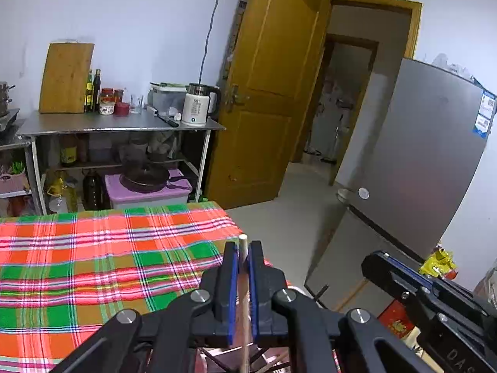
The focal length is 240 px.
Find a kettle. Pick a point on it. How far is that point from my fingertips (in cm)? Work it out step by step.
Where the fingertips would meet: at (240, 248), depth ≈ 13.1 cm
Kettle: at (196, 113), depth ≈ 126.4 cm
Ahead = object depth - fingertip depth = 126.4 - 13.1 = 113.3 cm
Right of the fingertips ≈ -24.6 cm
Down from the fingertips ≈ -44.0 cm
Straight-line distance = sqrt(ahead^2 + right^2 + down^2) = sqrt(113.3^2 + (-24.6)^2 + (-44.0)^2) = 124.0 cm
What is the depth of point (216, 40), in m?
1.520
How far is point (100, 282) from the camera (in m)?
0.343
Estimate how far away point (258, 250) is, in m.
0.110
